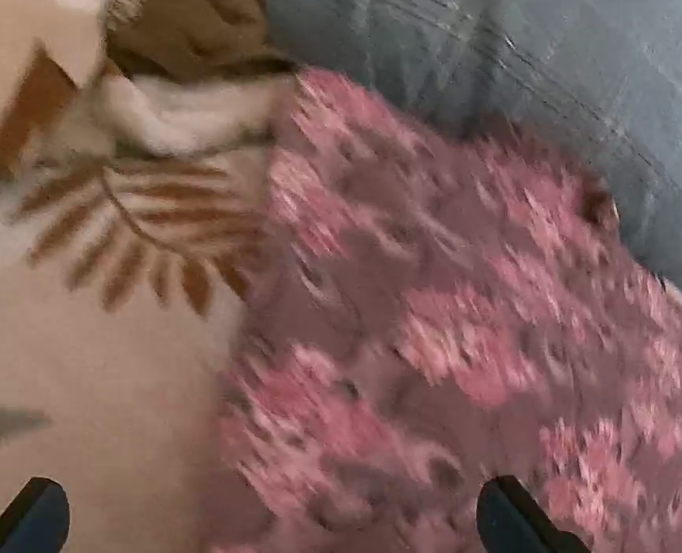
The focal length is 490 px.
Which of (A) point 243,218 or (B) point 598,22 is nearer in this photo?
(A) point 243,218

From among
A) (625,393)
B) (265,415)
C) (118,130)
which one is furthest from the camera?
(625,393)

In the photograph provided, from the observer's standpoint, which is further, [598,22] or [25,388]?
[598,22]

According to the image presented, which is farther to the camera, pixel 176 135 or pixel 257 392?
pixel 176 135

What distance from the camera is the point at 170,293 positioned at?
6.80 inches

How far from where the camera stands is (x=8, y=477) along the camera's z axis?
109 millimetres

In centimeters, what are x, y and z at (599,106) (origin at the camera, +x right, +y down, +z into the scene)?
(19.3, -13.0, 30.8)

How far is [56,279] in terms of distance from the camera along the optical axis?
0.499 feet

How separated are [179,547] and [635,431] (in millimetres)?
247

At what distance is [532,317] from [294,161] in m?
0.141

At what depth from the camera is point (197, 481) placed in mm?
137

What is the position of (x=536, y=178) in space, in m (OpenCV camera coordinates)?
(0.137, -0.071, 0.317)

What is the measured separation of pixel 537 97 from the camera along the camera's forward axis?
11.97 inches

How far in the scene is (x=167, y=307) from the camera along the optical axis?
0.552ft

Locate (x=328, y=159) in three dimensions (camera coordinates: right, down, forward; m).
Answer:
(-0.005, -0.056, 0.230)

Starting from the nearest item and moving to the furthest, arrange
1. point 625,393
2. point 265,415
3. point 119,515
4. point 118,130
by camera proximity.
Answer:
point 119,515
point 265,415
point 118,130
point 625,393

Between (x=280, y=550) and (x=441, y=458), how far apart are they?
0.069 meters

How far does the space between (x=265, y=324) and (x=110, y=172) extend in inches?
3.89

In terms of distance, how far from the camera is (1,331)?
0.431 ft

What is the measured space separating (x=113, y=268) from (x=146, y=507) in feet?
0.289

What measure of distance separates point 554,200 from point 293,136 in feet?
0.635

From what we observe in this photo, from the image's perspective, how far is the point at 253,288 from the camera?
0.172 m

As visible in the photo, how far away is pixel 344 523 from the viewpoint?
136mm
